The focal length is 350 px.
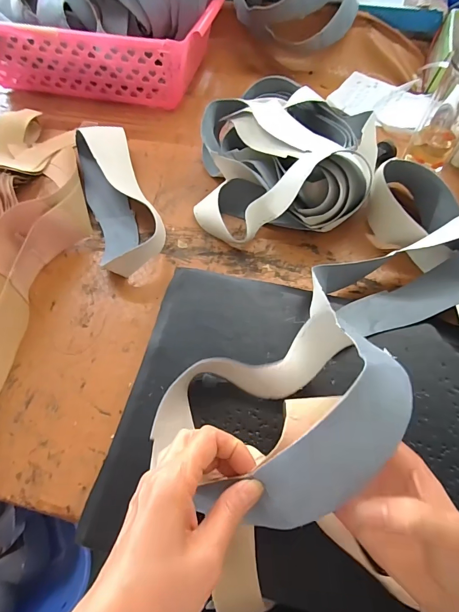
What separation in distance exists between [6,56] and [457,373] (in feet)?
2.66

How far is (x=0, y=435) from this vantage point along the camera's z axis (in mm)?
377

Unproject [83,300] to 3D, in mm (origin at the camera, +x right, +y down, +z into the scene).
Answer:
(-189, -7, 455)

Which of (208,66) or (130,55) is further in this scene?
(208,66)

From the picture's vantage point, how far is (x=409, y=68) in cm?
70.6

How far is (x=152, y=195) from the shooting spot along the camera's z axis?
0.54m

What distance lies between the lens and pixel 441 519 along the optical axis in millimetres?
216

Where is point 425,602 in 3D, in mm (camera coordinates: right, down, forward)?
(138, 208, 247)

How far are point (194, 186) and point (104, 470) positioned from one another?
414 millimetres

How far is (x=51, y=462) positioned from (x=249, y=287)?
29.0cm

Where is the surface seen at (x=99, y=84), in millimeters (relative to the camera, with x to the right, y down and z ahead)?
(-222, -378, 602)

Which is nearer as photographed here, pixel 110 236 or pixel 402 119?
pixel 110 236

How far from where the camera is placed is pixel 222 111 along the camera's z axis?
55.3 centimetres

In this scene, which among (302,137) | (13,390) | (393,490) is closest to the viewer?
(393,490)

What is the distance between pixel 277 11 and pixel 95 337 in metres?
0.69

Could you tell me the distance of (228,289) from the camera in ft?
1.45

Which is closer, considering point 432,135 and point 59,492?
point 59,492

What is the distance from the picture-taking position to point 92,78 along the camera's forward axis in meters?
0.59

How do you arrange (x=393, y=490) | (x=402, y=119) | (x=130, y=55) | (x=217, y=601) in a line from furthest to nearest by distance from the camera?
1. (x=402, y=119)
2. (x=130, y=55)
3. (x=217, y=601)
4. (x=393, y=490)

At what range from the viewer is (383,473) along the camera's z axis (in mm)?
266

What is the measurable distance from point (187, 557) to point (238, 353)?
0.23 metres

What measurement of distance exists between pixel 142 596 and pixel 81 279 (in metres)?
0.38

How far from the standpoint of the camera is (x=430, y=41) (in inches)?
28.39
